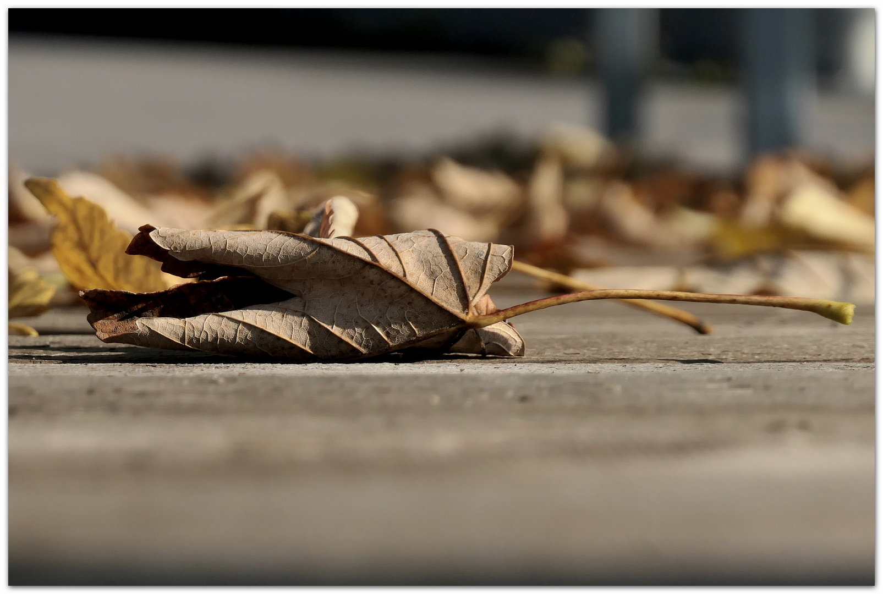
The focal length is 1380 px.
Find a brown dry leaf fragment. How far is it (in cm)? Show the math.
Pixel: (314, 297)
Edges: (84, 297), (509, 268)
Size in pixels = √((509 - 84)² + (297 - 268)²) = 426 px
Real size ≈ 7.9 cm
Depth = focal length · real size / size in pixels = 1380 · 7.9 / 426 = 25.6 cm
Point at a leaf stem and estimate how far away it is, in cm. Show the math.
Pixel: (785, 302)
Edges: (467, 320), (851, 304)
Size in pixels = √((851 - 467)² + (320 - 304)²) = 384 px
Real size ≈ 7.3 cm
Depth = focal length · real size / size in pixels = 1380 · 7.3 / 384 = 26.2 cm
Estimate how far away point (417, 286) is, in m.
0.257
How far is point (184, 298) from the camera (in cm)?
26.2
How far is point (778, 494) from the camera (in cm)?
20.1
